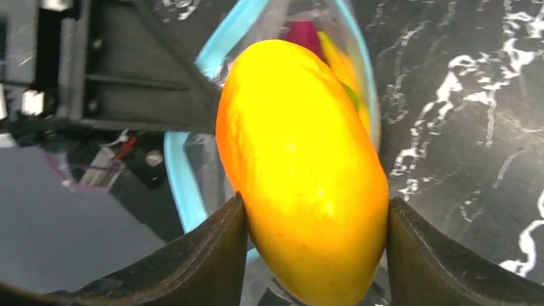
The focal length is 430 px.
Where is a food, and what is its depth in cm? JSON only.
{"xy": [299, 161], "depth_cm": 12.5}
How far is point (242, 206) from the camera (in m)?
0.133
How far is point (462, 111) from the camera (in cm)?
40.8
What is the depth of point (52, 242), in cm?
55.5
